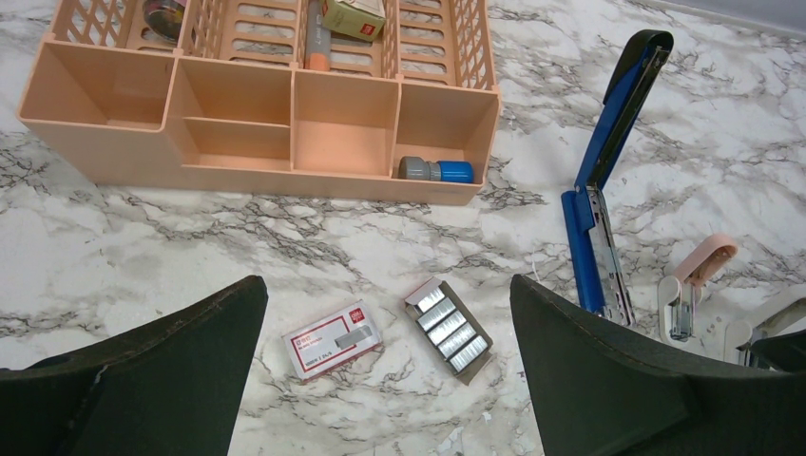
the red-and-white box seen at <328, 342> forward separation from the jaw tips along the gripper's pointing direction:
56 mm
the blue stapler seen at <644, 56> distance along gripper axis:
230 mm
fingertip approach distance the organizer seen at <331, 123>:
228 mm
fingertip-to-red-and-white box seen at <328, 342> lateral offset:
52 mm to the left
